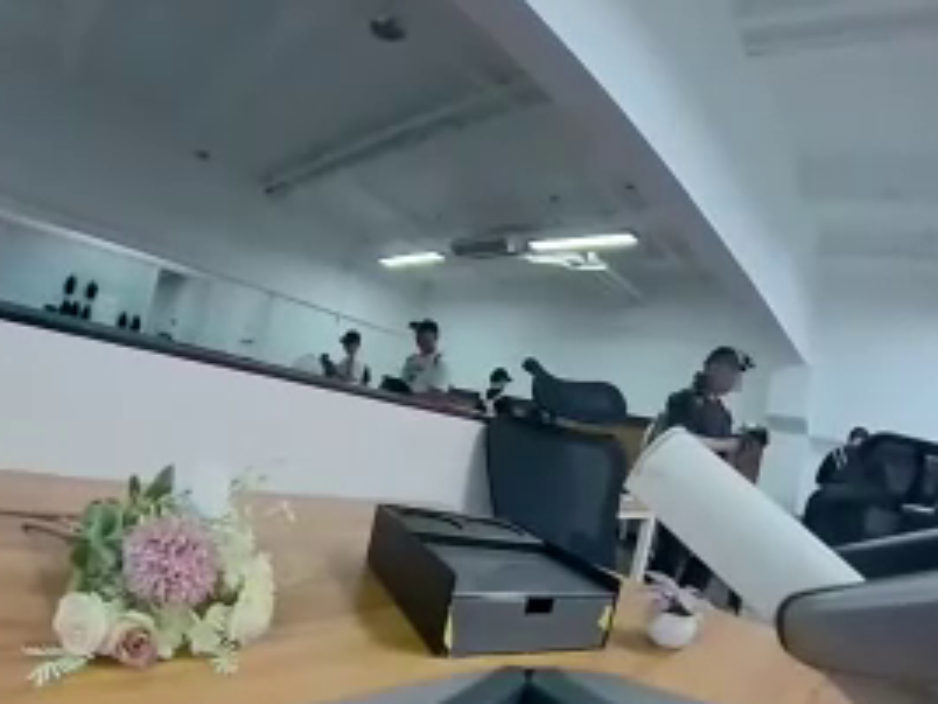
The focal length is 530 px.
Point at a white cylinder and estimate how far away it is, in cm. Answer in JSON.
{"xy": [736, 530], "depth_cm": 18.7}
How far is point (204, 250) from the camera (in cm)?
501.3
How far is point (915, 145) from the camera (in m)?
2.919
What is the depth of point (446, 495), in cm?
124.3
